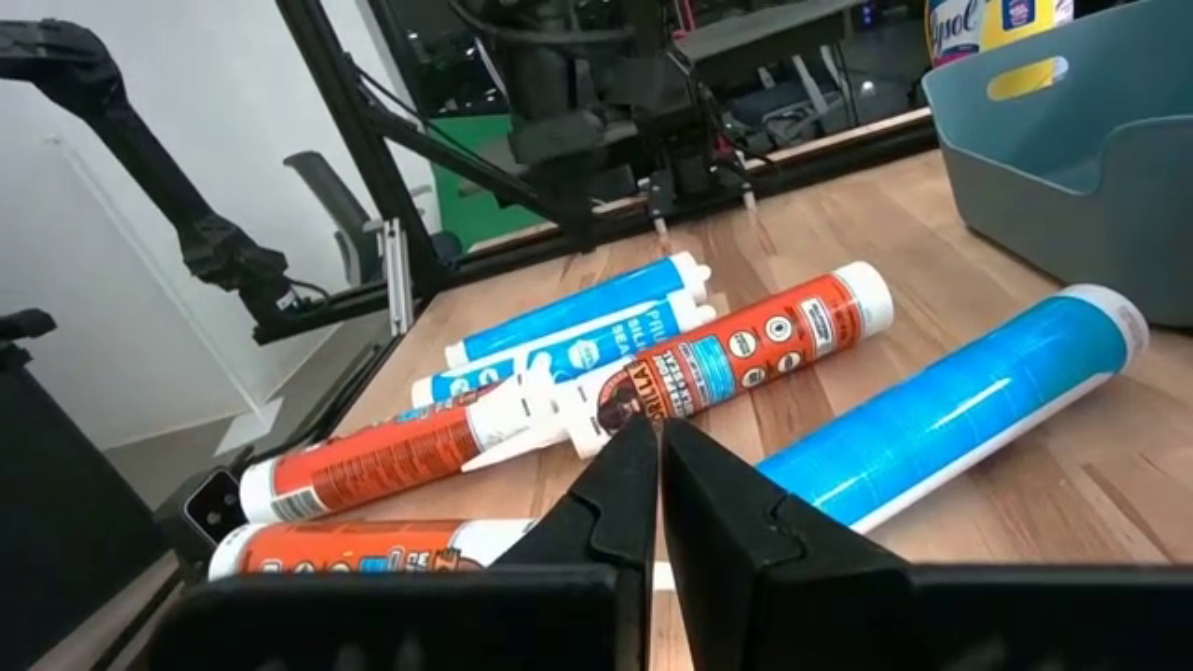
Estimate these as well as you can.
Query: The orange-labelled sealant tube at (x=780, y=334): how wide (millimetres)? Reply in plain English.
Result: About 46 millimetres.
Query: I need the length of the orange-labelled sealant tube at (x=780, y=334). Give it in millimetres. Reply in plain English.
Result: My estimate is 213 millimetres.
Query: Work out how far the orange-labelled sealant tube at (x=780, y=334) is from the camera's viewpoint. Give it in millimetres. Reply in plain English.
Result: Its depth is about 366 millimetres.
